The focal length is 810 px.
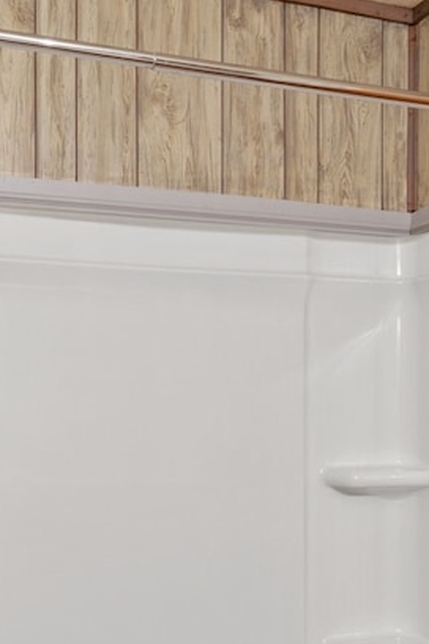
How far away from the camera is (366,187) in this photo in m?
2.23

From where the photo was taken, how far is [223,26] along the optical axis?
6.92ft

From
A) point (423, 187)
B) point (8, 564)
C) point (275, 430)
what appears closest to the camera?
point (8, 564)

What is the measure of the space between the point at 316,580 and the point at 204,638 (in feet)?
1.05

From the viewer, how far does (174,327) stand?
182 centimetres

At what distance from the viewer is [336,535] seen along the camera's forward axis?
6.37 ft

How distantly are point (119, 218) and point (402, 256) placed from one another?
728 millimetres

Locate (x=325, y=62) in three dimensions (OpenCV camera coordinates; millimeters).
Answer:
(271, -642, 2223)

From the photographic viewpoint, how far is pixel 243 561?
182 centimetres

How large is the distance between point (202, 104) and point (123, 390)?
29.5 inches

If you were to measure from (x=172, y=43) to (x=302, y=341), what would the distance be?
78 centimetres

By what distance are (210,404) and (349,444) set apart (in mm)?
385

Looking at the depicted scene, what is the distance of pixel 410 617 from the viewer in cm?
196

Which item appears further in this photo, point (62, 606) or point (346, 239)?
point (346, 239)

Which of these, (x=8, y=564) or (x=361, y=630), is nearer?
(x=8, y=564)

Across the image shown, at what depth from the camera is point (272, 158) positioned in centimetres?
212

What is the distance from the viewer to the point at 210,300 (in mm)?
1857

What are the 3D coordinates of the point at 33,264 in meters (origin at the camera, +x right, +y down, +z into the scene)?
(-0.38, -0.12, 1.69)

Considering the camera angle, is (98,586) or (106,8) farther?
(106,8)

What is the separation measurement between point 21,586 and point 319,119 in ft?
4.51

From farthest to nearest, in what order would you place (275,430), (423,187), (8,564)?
(423,187), (275,430), (8,564)

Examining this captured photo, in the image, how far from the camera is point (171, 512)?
177cm

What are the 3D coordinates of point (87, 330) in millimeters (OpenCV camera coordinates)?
(-275, 22, 1734)
